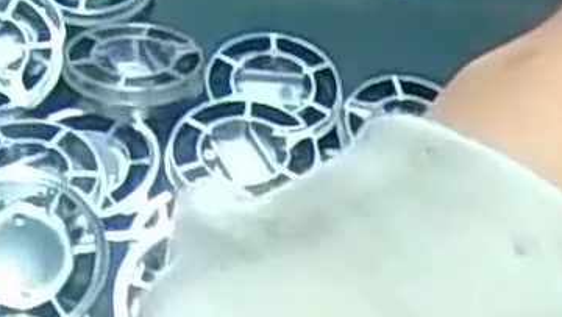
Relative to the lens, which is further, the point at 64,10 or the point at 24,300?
the point at 64,10

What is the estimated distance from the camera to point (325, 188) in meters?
0.21

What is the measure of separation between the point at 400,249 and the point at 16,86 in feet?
0.51

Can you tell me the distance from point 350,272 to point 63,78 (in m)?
0.16

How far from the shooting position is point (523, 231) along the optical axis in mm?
193

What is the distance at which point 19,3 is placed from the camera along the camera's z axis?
0.33 meters

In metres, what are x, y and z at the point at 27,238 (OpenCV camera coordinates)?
(-0.059, 0.018, 0.275)

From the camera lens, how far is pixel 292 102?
340mm

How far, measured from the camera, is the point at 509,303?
18.5cm

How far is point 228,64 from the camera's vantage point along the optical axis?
339 mm

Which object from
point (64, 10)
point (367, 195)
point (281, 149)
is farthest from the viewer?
point (64, 10)

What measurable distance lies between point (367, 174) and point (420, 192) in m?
0.01

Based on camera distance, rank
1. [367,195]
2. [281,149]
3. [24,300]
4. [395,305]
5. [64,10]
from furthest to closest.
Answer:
1. [64,10]
2. [281,149]
3. [24,300]
4. [367,195]
5. [395,305]

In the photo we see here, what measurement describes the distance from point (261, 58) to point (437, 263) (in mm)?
162

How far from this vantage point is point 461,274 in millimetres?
187

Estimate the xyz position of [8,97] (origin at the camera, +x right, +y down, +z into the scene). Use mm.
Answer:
(-72, -16, 312)

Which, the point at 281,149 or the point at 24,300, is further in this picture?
the point at 281,149

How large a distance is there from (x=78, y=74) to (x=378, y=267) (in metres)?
0.16

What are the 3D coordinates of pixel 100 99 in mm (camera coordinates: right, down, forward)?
(-48, -16, 319)

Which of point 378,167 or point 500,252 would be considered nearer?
point 500,252

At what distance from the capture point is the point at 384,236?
0.19m

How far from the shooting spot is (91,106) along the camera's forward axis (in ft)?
1.05

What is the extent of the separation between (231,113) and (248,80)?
26 millimetres
